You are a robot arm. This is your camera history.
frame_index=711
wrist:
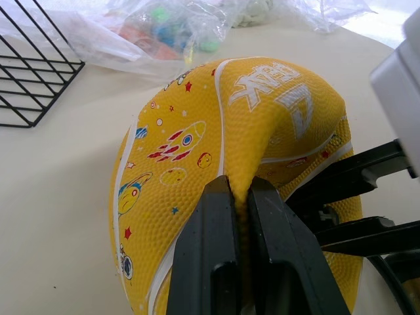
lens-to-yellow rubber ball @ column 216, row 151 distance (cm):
10.5
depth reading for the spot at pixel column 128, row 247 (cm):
10.8
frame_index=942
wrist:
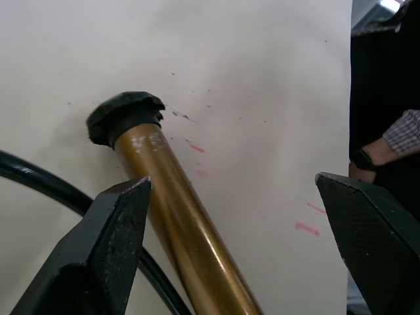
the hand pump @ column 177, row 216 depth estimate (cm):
12.4
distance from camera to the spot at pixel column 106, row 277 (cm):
6.1
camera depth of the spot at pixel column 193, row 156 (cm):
17.6
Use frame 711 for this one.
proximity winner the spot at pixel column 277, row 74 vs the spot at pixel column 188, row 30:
spot at pixel column 277, row 74
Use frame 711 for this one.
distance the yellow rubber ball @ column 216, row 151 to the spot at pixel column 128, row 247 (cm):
5.5
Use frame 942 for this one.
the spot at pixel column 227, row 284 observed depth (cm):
11.5
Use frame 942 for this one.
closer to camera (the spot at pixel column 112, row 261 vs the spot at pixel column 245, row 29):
spot at pixel column 112, row 261
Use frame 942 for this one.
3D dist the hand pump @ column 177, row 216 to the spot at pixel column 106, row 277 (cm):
6.4
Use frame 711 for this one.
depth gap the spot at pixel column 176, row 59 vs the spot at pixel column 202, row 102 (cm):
26.0
